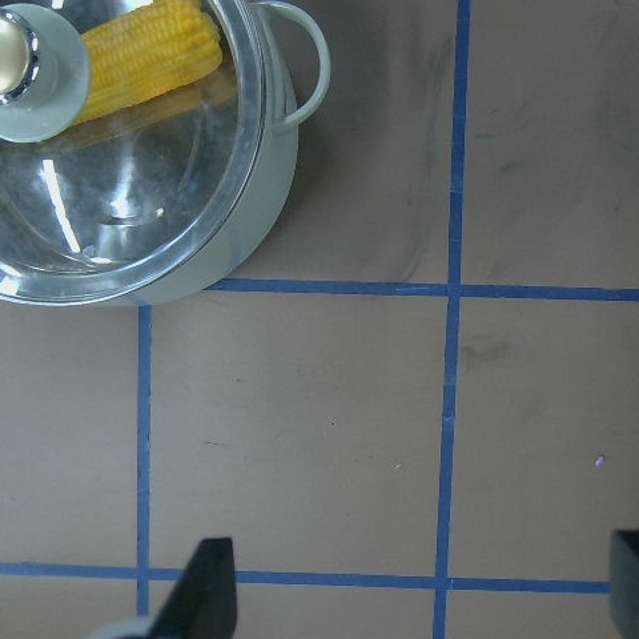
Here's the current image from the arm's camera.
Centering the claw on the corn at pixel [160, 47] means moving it 6in to the left and 8in up.
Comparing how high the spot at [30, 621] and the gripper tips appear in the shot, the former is lower.
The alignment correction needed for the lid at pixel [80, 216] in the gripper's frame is 8in to the left and 4in up.
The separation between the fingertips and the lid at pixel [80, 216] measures 14in.
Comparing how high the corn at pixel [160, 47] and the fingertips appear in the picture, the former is higher.
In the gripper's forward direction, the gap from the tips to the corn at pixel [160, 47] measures 9in.
